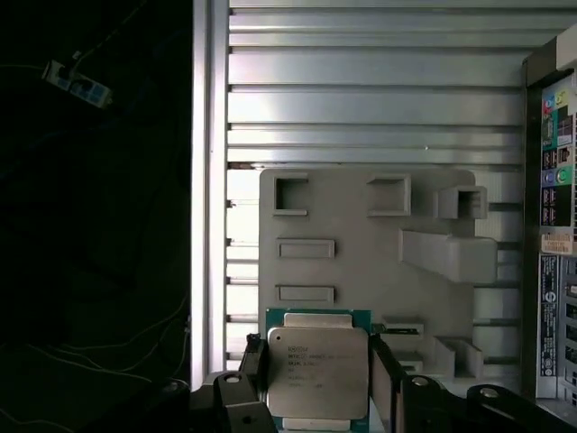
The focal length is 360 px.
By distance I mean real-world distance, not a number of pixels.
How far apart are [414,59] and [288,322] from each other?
0.323m

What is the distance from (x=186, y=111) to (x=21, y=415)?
1.211m

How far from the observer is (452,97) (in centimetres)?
36.1

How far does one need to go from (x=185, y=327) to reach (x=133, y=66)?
89.5 cm

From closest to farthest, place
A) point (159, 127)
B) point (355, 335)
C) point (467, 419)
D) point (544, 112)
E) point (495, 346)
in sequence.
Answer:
point (467, 419)
point (355, 335)
point (544, 112)
point (495, 346)
point (159, 127)

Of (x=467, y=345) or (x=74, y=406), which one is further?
(x=74, y=406)

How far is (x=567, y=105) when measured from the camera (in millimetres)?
310

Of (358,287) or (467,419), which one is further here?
(358,287)

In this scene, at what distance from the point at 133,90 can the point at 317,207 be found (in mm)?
1072

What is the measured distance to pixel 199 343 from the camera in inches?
14.65

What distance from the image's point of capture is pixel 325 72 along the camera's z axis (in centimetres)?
36.5

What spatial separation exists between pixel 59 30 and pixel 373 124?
4.282ft

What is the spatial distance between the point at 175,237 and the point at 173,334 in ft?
1.084

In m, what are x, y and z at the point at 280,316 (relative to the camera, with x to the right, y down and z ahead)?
(-0.003, 0.040, 0.155)

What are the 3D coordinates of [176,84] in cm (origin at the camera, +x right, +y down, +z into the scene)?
(-36.7, -46.2, 118.1)

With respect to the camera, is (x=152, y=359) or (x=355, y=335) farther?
(x=152, y=359)

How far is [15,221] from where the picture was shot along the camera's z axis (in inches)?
47.47

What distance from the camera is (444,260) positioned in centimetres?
23.6

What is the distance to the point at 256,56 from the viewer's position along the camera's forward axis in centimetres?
36.7

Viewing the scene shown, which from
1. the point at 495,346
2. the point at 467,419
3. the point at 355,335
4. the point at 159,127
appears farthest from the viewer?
the point at 159,127

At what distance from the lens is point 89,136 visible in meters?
1.190

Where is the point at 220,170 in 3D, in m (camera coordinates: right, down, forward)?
(-0.069, -0.054, 0.370)

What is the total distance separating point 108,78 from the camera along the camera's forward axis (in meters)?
1.183
